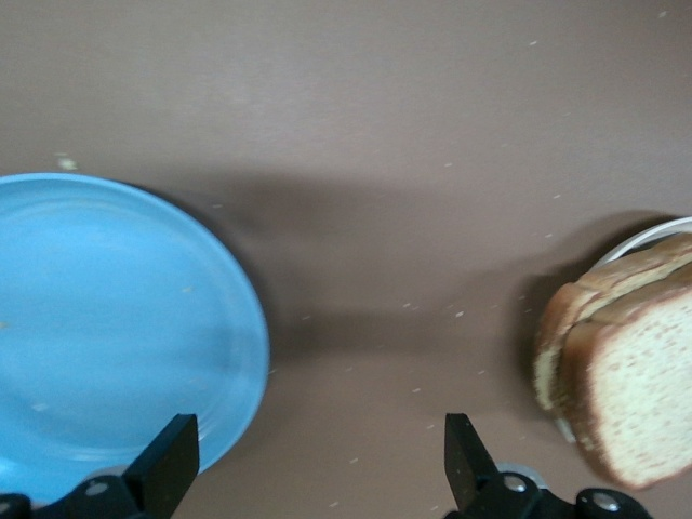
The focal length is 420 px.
gripper advance to level with the blue plate near (109, 325) (cm)	8.2
in-hand camera vertical offset from the gripper's centerline to the blue plate near (109, 325) (cm; positive means up)	+1.9
lateral gap from the fingertips to the blue plate near (109, 325) (cm; positive means left)	+13.1
the sandwich near (627, 378) left-right relation to gripper	right
the sandwich near (627, 378) ahead of fingertips along the tool axis (cm)	8.1
